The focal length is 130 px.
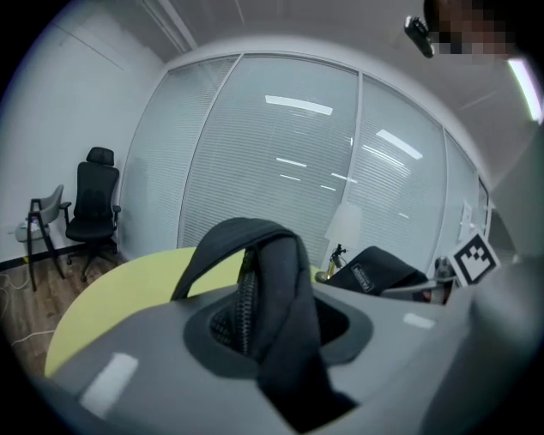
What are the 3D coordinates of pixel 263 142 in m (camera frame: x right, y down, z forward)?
(-0.055, -0.500, 0.795)

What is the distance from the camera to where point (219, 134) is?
820 millimetres

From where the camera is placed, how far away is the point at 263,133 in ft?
2.594

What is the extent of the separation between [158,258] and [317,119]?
119.1 cm

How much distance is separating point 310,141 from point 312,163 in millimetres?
153

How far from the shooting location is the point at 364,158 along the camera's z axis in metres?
0.729

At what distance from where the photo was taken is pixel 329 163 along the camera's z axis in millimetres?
759

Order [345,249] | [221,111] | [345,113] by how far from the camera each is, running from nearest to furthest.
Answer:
[345,249] → [345,113] → [221,111]

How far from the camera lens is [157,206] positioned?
91.9 cm

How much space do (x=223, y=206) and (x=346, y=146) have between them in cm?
92.8

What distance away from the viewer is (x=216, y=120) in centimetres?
81.6

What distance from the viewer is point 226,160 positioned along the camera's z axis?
82.6 cm

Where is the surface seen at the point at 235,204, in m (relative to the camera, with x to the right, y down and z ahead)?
(-0.241, -0.085, 0.836)

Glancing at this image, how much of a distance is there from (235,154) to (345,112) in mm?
859

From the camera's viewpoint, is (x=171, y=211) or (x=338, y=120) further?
(x=171, y=211)

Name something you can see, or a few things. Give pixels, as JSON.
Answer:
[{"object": "black shoulder strap", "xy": [272, 281]}]

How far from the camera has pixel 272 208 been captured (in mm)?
813

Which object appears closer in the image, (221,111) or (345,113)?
(345,113)
